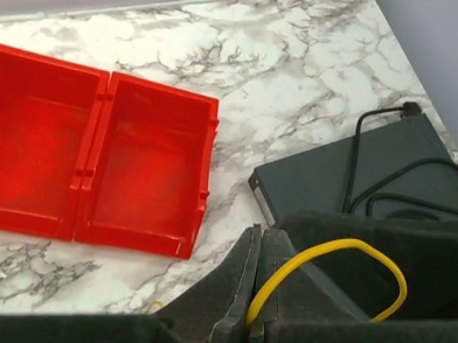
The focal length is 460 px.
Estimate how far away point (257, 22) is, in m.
0.69
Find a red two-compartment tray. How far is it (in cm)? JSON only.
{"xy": [61, 149], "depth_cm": 51.9}
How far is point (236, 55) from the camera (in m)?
0.66
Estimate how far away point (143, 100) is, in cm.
52.1
